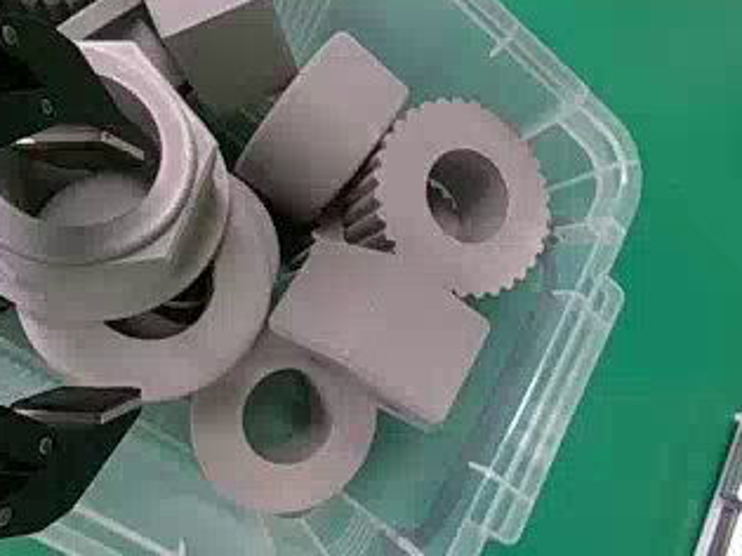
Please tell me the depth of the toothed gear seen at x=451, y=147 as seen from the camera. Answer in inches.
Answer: 10.3 in
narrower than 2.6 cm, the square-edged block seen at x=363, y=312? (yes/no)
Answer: no
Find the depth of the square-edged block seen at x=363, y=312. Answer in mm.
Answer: 198 mm
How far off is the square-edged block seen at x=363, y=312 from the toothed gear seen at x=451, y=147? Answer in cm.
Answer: 11.2 cm
